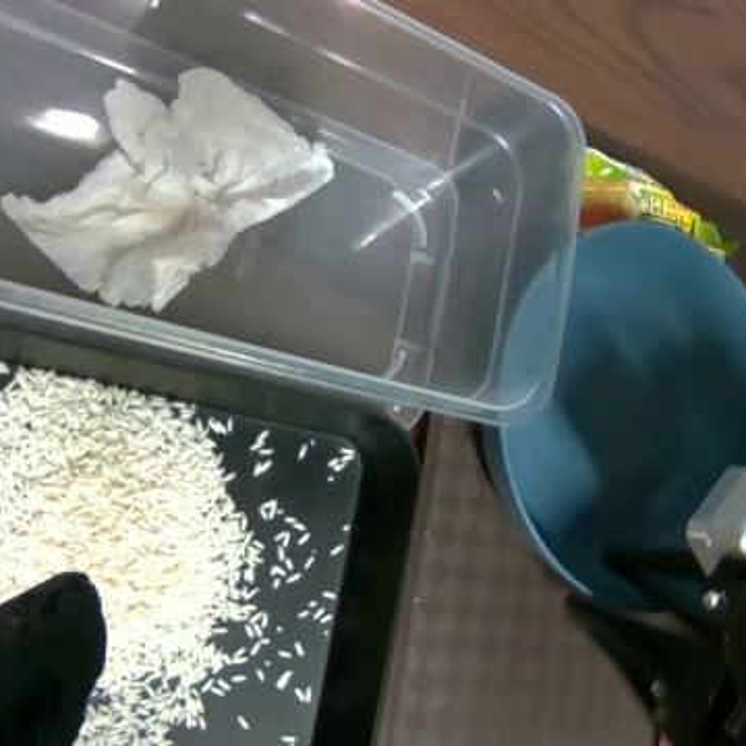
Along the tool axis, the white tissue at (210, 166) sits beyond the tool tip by 21.0 cm.
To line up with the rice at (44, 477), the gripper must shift left.
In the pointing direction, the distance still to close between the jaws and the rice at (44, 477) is 14.4 cm.
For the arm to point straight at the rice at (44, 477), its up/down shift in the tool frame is 7.8 cm down.
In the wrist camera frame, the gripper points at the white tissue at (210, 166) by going up.
